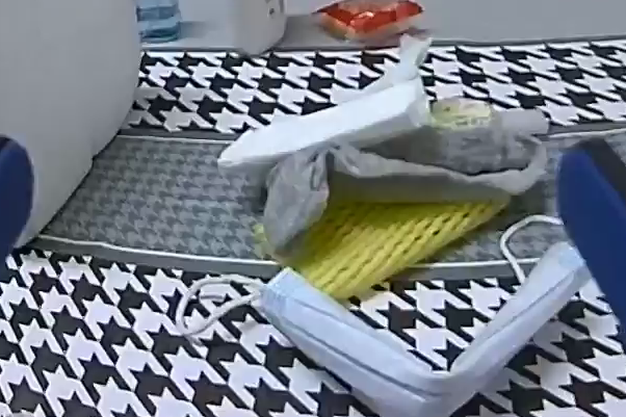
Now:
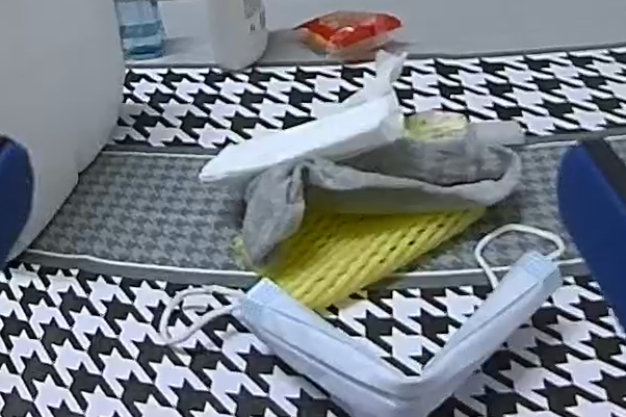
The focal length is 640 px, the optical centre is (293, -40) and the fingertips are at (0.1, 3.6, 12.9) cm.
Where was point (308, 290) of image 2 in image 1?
[331, 280]
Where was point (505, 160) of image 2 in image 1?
[531, 149]
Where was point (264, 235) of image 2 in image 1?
[287, 223]
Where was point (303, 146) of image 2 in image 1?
[325, 132]
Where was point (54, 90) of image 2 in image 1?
[69, 73]
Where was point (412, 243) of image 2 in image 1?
[437, 233]
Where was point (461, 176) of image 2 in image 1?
[486, 164]
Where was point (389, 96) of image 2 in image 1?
[414, 82]
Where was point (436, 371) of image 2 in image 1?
[464, 366]
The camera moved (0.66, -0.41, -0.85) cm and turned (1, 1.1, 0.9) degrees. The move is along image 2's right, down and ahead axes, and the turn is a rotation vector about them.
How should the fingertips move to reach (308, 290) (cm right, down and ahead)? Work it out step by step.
Match in image 1: (331, 280)
Lens distortion: too large to triangulate
Depth: about 25.6 cm
Right of the camera: about 0.7 cm
Down from the camera: about 14.6 cm
From the fingertips = (right, down, depth) - fingertips = (0.7, 14.6, 25.6) - (0.1, 3.6, 12.9) = (0.6, 11.0, 12.7) cm
Would closing now pinch that exact spot? no
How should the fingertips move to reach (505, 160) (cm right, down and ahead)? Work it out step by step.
Match in image 1: (531, 149)
Lens distortion: too large to triangulate
Depth: about 31.7 cm
Right of the camera: about 11.4 cm
Down from the camera: about 10.7 cm
From the fingertips = (right, down, depth) - fingertips = (11.4, 10.7, 31.7) - (0.1, 3.6, 12.9) = (11.3, 7.1, 18.8) cm
Would closing now pinch that exact spot? no
